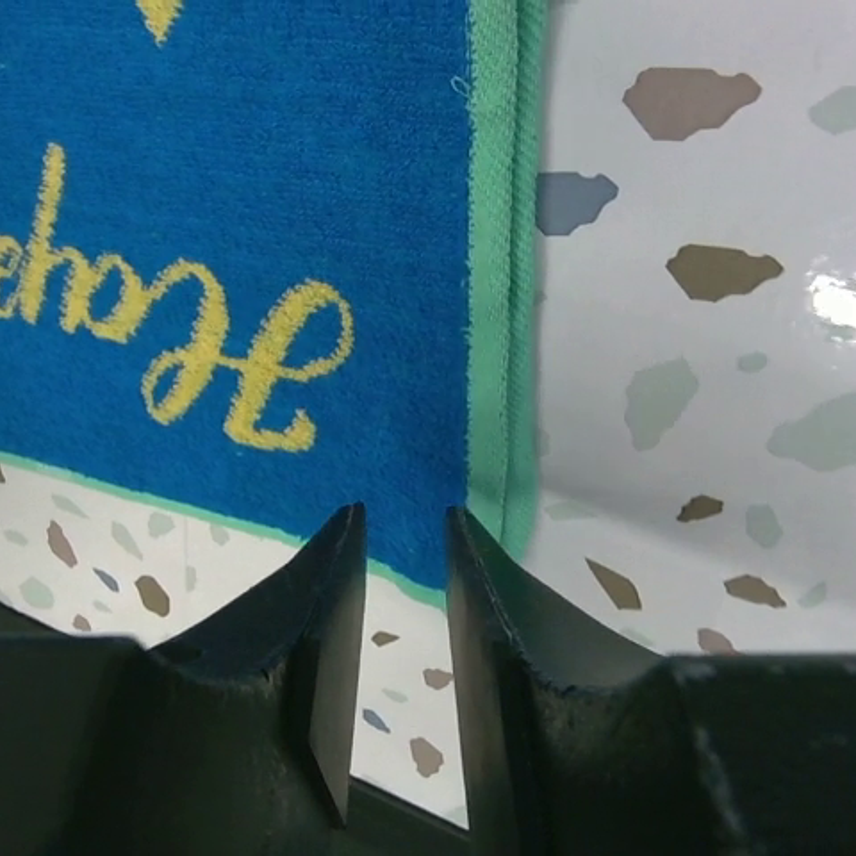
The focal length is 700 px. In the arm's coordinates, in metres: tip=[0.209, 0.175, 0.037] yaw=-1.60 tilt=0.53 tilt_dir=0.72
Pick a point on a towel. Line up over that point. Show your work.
Towel: pixel (175, 254)
Going straight down, the gripper lands at: (441, 468)
Error right in the image ≈ -0.066 m
Error up in the image ≈ 0.046 m
Image right, in the arm's axes = (cos(yaw), sin(yaw)) = (cos(-1.60), sin(-1.60)) = (-0.029, -1.000)
Image up, in the arm's axes = (-sin(yaw), cos(yaw)) = (1.000, -0.029)
Move = error right * image right + error up * image up = -0.066 * (-0.029, -1.000) + 0.046 * (1.000, -0.029) = (0.048, 0.065) m
Goal = tip + move = (0.209, 0.175) + (0.048, 0.065) = (0.257, 0.240) m
Length of the move = sqrt(0.048^2 + 0.065^2) = 0.081 m
Lined up to begin with (within 0.02 m)? 0.081 >= 0.02, so no
